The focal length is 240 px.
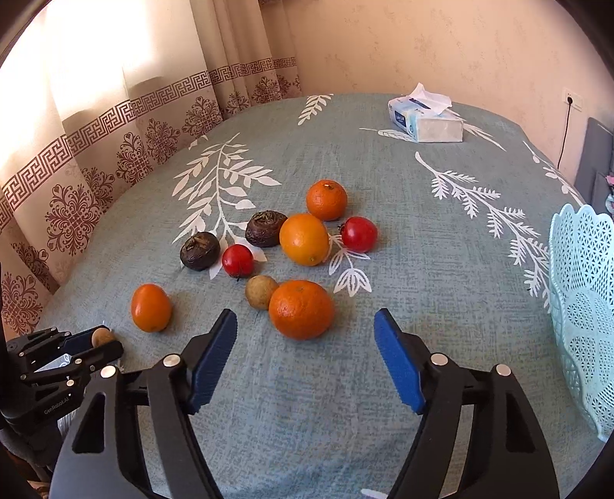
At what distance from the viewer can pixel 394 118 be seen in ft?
1.229

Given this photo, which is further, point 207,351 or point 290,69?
point 290,69

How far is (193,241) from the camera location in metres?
0.199

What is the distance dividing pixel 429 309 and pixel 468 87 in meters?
1.196

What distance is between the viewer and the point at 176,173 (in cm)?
36.3

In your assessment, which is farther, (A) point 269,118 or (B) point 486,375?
(A) point 269,118

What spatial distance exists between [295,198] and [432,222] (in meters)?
0.147

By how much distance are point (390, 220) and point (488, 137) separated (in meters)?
0.345

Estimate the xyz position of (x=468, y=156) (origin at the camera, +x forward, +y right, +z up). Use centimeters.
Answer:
(27.4, 24.0, 13.9)

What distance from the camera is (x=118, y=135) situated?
32.4cm

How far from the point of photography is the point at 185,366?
0.220 feet

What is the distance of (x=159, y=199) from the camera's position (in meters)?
0.317

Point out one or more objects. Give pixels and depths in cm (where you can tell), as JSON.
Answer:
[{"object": "white-blue tissue pack", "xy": [426, 122], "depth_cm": 29.0}, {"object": "large orange mandarin", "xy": [301, 309], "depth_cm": 13.1}, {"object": "pale turquoise perforated plastic basket", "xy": [585, 308]}, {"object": "grey-green leaf-print cloth-covered bench", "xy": [422, 269], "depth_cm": 16.8}]

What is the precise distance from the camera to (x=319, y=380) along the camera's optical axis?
0.125m

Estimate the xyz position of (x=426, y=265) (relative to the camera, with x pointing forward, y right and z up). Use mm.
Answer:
(170, 94, -12)

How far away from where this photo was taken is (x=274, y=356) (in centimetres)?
13.9

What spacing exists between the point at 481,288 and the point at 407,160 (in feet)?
0.654
